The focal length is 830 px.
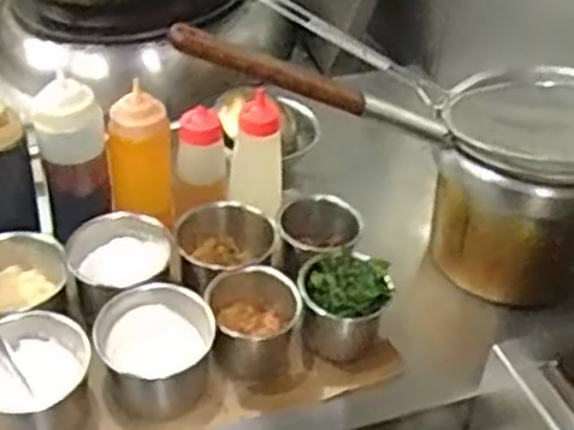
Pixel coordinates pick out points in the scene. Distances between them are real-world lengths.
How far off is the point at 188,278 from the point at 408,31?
0.858m

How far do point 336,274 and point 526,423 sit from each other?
26.7 cm

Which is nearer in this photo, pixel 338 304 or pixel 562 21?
pixel 338 304

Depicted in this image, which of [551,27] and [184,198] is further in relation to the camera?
[551,27]

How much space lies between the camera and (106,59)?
130.9 cm

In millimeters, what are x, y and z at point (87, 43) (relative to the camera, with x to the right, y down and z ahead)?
(-317, -272, 1285)

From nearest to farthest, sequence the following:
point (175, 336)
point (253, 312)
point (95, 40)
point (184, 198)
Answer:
point (175, 336) < point (253, 312) < point (184, 198) < point (95, 40)

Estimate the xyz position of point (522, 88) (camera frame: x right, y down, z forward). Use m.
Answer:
(0.274, -0.149, 0.983)

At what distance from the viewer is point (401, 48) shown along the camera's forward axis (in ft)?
5.298

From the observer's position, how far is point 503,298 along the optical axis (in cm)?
99.1

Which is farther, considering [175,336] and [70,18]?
[70,18]

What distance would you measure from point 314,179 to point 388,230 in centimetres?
12.4

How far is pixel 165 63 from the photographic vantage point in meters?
1.252

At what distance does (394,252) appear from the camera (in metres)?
1.149

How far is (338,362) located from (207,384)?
0.145 meters

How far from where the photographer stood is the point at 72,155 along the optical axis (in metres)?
0.897

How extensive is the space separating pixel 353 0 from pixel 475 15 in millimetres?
284

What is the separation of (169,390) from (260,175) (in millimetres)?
336

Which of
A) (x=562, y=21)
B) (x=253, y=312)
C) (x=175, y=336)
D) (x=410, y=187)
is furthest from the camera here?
(x=562, y=21)

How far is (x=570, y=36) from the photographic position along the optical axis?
1.563 meters

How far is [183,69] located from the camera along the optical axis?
1.268 metres

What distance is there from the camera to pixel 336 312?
0.861 meters

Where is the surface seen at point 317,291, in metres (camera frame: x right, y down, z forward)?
(0.031, 0.079, 0.872)
